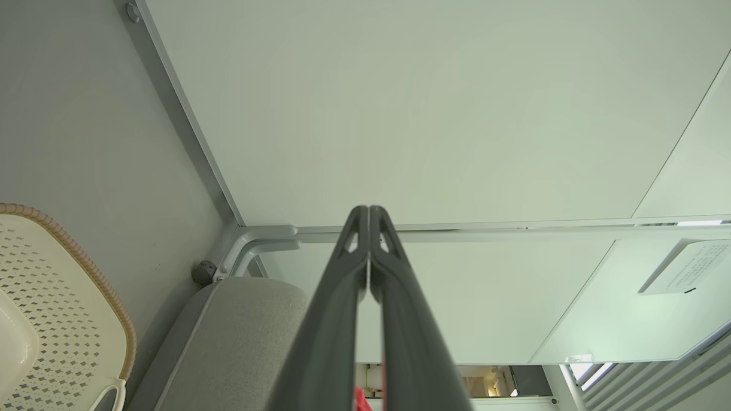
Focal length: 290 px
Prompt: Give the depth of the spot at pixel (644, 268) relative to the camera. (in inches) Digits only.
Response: 38.1

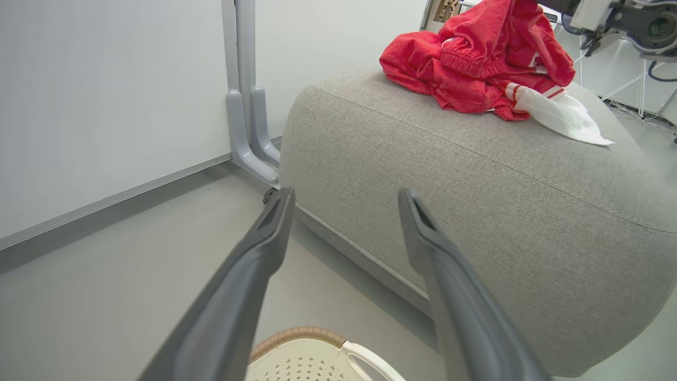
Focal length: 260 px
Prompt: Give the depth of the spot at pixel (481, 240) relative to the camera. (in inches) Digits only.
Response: 11.5

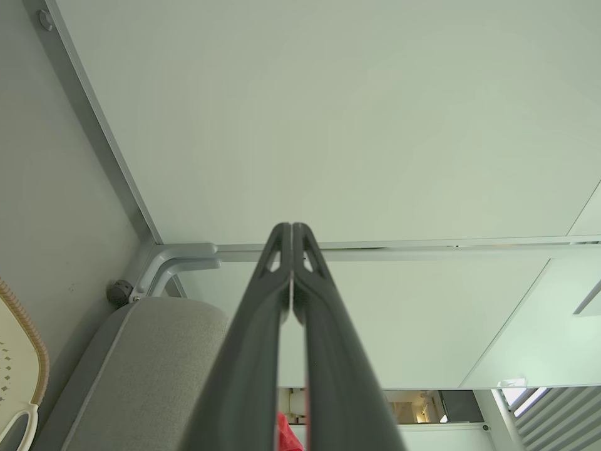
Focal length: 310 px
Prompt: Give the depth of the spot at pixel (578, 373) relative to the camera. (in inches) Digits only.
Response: 55.8

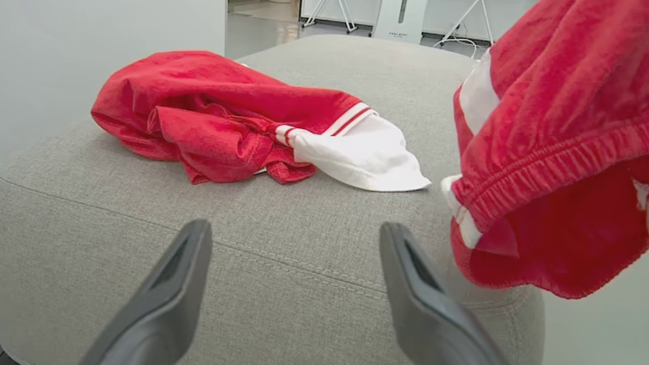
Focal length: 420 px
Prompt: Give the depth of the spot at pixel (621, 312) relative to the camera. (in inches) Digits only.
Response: 33.5

